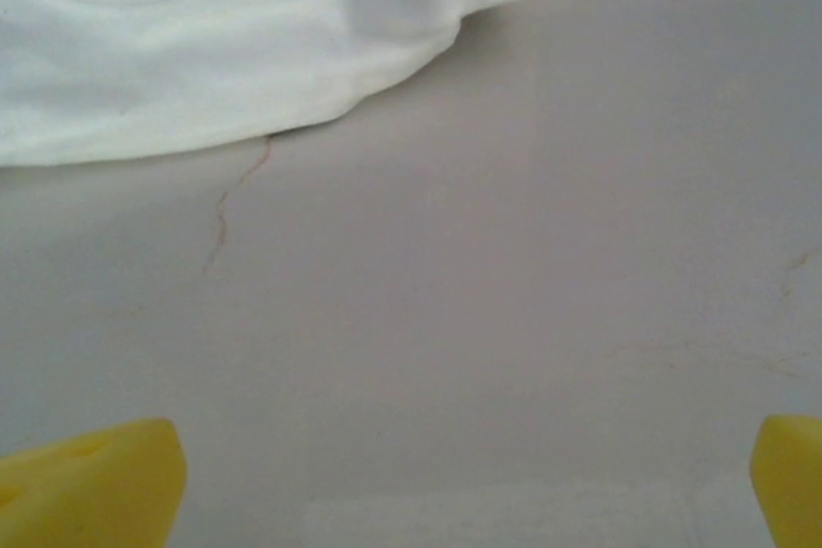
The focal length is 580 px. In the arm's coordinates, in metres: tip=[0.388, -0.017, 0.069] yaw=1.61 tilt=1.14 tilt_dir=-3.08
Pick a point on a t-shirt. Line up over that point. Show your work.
T-shirt: pixel (209, 31)
Spot straight below the gripper: (479, 525)
Offset right in the image: about -0.094 m
Offset up in the image: about 0.159 m
Image right, in the arm's axes = (cos(yaw), sin(yaw)) = (cos(1.61), sin(1.61)) = (-0.039, 0.999)
Image up, in the arm's axes = (-sin(yaw), cos(yaw)) = (-0.999, -0.039)
Move = offset right * image right + offset up * image up = -0.094 * (-0.039, 0.999) + 0.159 * (-0.999, -0.039) = (-0.155, -0.100) m
New position = tip + move = (0.388, -0.017) + (-0.155, -0.100) = (0.233, -0.117) m
Distance to move = sqrt((-0.155)^2 + (-0.100)^2) = 0.184 m
Lined up before the move (within 0.02 m)? 0.184 >= 0.02, so no
